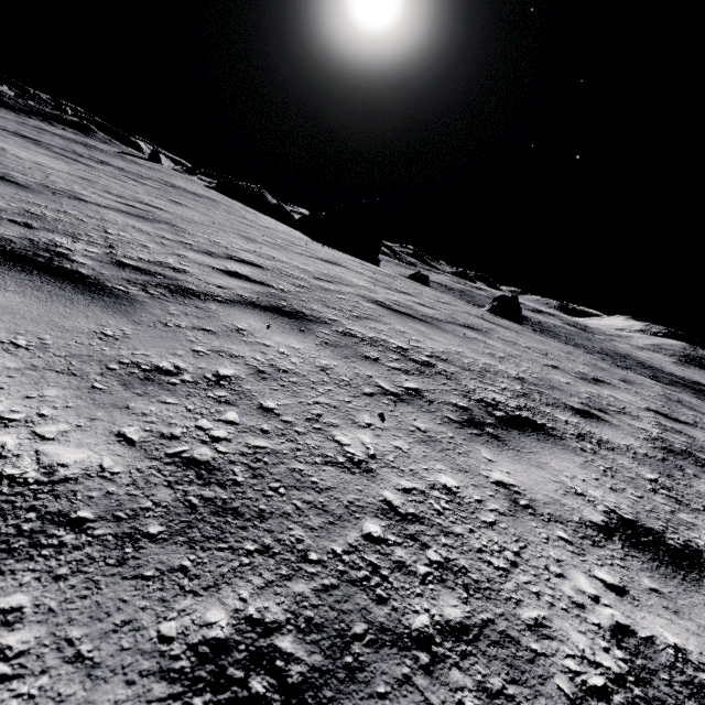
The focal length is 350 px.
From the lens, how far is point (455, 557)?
1193 mm

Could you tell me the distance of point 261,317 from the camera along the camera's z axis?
295 centimetres

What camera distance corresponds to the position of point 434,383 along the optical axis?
281 cm

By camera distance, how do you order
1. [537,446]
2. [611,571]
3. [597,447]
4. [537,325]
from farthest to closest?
[537,325] → [597,447] → [537,446] → [611,571]

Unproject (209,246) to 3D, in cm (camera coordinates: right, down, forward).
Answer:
(-216, -161, 533)

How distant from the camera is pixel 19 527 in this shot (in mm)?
831

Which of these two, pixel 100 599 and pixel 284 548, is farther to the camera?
pixel 284 548

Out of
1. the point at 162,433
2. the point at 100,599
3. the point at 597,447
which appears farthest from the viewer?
the point at 597,447

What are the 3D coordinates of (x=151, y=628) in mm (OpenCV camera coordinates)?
(-419, 575, 734)

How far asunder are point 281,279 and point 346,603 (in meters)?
4.29

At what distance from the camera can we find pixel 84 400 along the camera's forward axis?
131cm

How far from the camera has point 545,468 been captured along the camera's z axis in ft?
6.71

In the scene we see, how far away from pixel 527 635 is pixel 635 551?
0.94 meters

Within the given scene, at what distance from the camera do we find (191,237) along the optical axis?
551 centimetres

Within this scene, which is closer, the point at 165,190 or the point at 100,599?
the point at 100,599

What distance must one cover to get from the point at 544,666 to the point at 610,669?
0.76 ft

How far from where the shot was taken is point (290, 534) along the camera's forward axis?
3.49 ft

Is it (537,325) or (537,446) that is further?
(537,325)

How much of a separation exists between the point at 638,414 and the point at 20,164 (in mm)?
11005

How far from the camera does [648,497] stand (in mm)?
2135

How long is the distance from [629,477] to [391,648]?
227cm

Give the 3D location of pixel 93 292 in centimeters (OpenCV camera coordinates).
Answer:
(-167, -39, 227)

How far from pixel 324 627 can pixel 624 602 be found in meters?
1.14
